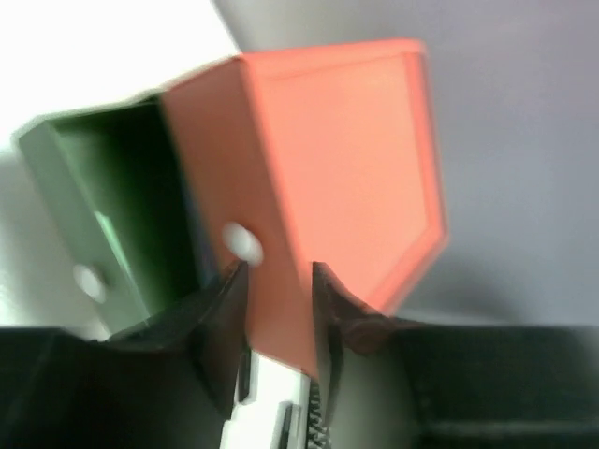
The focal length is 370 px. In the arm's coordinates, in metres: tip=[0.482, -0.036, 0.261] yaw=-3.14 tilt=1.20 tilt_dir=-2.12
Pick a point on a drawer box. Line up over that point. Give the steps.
Drawer box: pixel (346, 159)
Where the gripper would land: (135, 259)
Error right in the image ≈ 0.095 m
Error up in the image ≈ 0.065 m
Image right, in the arm's axes = (cos(yaw), sin(yaw)) = (cos(-3.14), sin(-3.14)) = (-1.000, -0.002)
Image up, in the arm's axes = (-sin(yaw), cos(yaw)) = (0.002, -1.000)
Move = error right × image right + error up × image up = 0.095 × (-1.000, -0.002) + 0.065 × (0.002, -1.000) = (-0.095, -0.065) m
Target = tip + move = (0.482, -0.036) + (-0.095, -0.065) = (0.387, -0.101) m
Distance to move = √((-0.095)² + (-0.065)²) = 0.115 m
Lined up before moving (within 0.02 m)? 0.115 ≥ 0.02, so no
